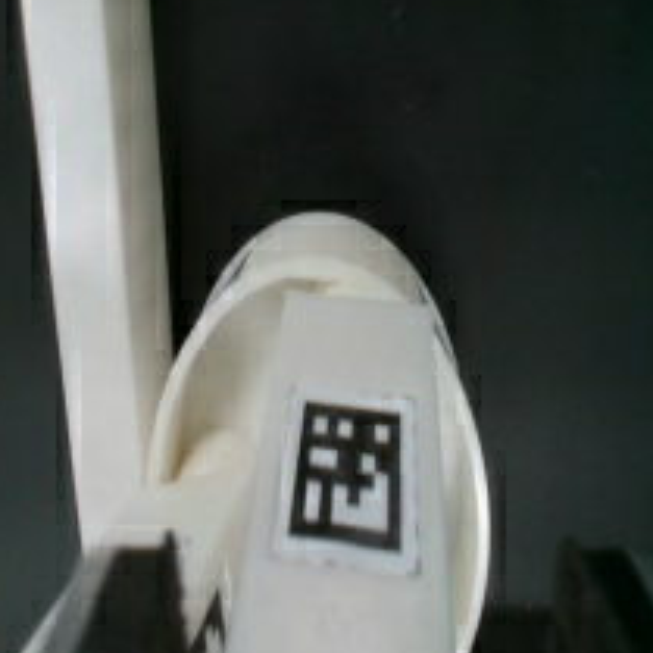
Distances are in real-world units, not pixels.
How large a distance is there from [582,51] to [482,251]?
0.140 ft

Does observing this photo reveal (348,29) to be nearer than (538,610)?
Yes

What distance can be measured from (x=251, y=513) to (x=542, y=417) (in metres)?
0.118

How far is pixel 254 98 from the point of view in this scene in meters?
0.153

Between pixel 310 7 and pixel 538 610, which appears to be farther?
pixel 538 610

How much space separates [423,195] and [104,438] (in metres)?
0.104

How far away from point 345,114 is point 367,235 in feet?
0.073

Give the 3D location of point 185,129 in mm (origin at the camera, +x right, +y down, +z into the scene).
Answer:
(-44, -35, 156)

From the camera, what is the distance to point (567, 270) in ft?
0.513

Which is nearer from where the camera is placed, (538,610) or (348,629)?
(348,629)

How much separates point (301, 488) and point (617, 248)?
119 mm

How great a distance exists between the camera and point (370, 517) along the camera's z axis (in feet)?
0.282

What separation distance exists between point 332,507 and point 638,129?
0.121 metres

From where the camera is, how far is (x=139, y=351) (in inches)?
5.70

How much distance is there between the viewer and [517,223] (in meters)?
0.155

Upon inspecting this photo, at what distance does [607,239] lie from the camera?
15.4 centimetres

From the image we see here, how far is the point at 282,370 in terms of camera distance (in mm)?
105

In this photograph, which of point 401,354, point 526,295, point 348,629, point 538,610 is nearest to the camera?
point 348,629

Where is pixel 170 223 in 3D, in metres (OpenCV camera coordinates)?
(-0.051, -0.019, 0.162)

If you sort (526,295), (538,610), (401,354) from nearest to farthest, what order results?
(401,354) → (526,295) → (538,610)

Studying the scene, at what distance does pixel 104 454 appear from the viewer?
5.76 inches

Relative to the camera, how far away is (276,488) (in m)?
0.089

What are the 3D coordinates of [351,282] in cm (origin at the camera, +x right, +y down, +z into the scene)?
(0.7, -0.7, 13.2)
